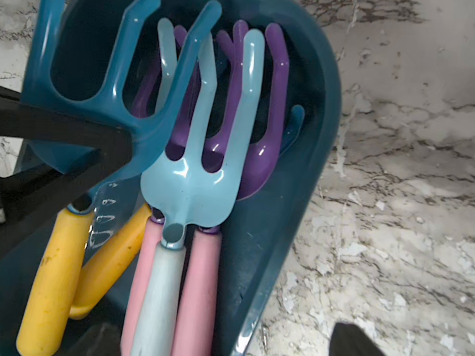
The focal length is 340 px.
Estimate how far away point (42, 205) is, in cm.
13.1
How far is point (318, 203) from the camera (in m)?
0.197
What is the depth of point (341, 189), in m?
0.192
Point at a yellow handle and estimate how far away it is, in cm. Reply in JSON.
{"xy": [56, 278], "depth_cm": 17.7}
